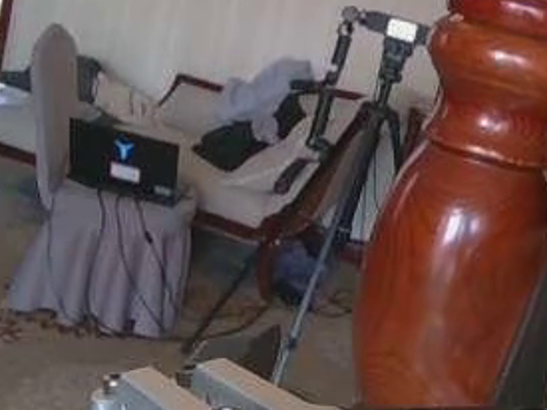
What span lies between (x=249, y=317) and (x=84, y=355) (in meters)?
0.674

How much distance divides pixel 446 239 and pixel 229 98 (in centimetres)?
344.4

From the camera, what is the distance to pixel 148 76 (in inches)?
156.09

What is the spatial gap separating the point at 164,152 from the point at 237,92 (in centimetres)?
117.7

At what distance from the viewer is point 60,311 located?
2668 millimetres

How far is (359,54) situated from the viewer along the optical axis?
3.557 m

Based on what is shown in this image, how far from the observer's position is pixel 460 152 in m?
0.313

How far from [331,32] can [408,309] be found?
3414mm

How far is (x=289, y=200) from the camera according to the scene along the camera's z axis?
3083mm

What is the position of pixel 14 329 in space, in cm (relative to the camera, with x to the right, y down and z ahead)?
(-77.3, 37.6, 260.5)

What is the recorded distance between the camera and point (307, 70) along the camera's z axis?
3.600m

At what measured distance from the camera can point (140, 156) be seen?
261.6 cm

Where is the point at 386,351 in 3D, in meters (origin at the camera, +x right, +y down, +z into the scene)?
(0.048, 0.062, 0.333)

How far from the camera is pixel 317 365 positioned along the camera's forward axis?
277.8 centimetres

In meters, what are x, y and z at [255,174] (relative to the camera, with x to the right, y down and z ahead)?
(-0.060, -0.125, 3.190)

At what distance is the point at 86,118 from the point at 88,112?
2.79 inches

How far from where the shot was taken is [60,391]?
2345 mm

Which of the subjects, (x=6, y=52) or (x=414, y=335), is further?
(x=6, y=52)

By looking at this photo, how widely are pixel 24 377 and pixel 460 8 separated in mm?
2274
